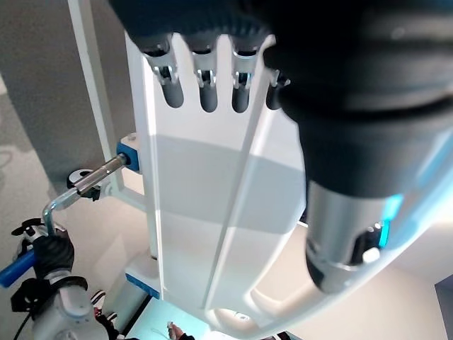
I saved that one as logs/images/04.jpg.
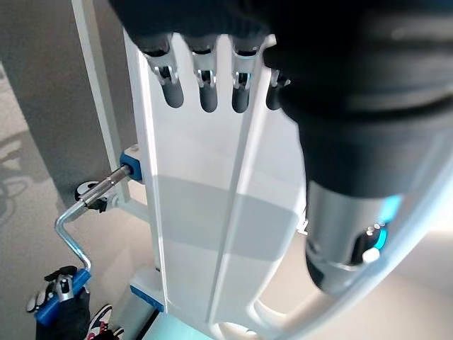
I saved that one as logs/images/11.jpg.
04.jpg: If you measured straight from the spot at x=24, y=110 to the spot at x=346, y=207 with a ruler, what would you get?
About 716 mm, straight-line.
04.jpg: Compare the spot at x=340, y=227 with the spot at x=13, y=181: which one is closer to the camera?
It's the spot at x=340, y=227.
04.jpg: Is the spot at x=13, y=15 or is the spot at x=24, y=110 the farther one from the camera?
Probably the spot at x=24, y=110.
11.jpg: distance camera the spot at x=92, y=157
The camera is 702 mm from the spot at x=92, y=157.
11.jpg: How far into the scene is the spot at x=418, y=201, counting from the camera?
Looks like 149 mm.
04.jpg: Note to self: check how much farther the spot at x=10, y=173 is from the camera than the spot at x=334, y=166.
Roughly 486 mm.
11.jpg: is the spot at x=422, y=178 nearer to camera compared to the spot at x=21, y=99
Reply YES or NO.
YES
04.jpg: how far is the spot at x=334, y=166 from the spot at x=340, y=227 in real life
23 mm or so.
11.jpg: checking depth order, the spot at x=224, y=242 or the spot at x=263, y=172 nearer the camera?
The spot at x=263, y=172.
